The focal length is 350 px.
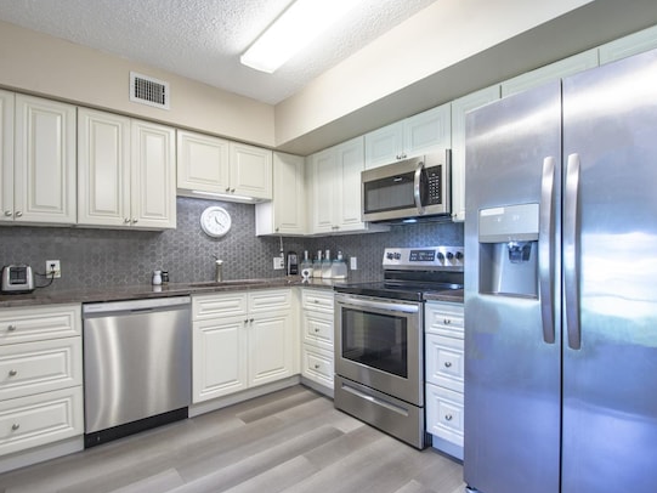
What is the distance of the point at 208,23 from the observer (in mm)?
2092

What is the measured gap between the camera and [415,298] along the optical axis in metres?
2.08

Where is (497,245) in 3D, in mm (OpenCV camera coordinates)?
(773, -2, 1599)

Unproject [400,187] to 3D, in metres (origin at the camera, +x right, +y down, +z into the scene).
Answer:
(0.52, -0.43, 2.53)

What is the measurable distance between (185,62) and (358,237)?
2.03 metres

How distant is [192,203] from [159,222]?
52 centimetres

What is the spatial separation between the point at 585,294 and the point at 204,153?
8.99ft

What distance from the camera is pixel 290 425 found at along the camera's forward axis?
2.37m

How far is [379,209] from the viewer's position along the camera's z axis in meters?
2.69

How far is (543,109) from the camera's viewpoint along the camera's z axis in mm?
1404

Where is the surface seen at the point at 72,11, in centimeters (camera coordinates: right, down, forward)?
(-148, -135, 198)

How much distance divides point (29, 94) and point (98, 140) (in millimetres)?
429

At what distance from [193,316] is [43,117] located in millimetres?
1619

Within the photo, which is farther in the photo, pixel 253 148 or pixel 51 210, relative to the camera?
pixel 253 148

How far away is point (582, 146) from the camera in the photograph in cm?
129

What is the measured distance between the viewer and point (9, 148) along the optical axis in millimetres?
2095

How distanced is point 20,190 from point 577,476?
126 inches

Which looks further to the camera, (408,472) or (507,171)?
(408,472)

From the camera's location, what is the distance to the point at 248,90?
2.95 metres

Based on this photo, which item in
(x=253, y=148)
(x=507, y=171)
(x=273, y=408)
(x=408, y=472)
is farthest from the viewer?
(x=253, y=148)

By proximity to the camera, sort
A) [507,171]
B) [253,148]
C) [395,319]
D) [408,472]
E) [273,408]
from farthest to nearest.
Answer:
[253,148] → [273,408] → [395,319] → [408,472] → [507,171]

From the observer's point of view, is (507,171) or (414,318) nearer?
(507,171)

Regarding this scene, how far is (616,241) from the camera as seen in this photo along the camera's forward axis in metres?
1.21
